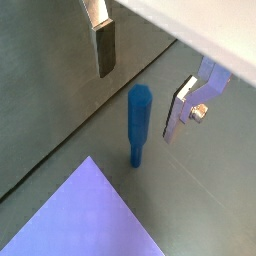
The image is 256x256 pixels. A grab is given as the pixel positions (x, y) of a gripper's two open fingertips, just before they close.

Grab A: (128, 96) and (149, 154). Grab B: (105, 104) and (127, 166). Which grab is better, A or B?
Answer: A

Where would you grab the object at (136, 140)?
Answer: [[116, 120], [159, 125]]

